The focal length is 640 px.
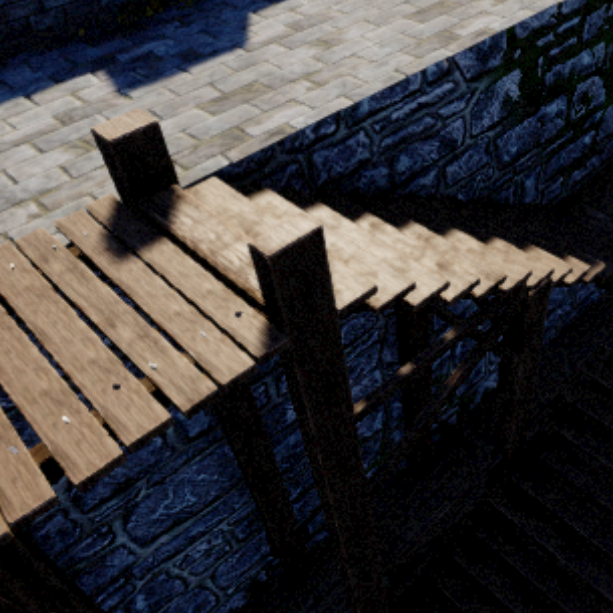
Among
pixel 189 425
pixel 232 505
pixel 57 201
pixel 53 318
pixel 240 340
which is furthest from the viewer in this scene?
pixel 232 505

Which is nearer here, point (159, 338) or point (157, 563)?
point (159, 338)

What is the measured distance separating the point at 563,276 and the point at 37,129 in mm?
4729

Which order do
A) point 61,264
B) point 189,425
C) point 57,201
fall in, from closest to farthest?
point 61,264
point 57,201
point 189,425

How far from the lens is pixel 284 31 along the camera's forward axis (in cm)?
691

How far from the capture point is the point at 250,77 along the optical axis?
20.2 ft

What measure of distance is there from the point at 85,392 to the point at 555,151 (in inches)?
265

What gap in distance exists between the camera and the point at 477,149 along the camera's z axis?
691 centimetres

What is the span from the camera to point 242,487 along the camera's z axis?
7167 millimetres

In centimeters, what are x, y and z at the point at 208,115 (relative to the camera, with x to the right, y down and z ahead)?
(-78, -160, 572)

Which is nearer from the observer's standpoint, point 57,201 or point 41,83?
point 57,201

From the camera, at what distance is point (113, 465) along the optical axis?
305 centimetres

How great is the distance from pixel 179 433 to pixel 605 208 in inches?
250

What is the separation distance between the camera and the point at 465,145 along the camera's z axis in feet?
22.1

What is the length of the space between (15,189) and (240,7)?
3671 mm

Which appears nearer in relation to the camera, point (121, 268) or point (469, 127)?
point (121, 268)

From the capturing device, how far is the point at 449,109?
248 inches

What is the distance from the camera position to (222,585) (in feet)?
25.9

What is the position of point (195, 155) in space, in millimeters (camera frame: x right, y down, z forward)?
(-816, -1165, 5279)

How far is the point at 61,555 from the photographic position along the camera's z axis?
19.5ft

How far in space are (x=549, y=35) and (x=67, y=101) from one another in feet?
16.0

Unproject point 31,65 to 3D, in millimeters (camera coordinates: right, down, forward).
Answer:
(-2651, -2372, 6998)

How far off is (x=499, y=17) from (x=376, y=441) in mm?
5350
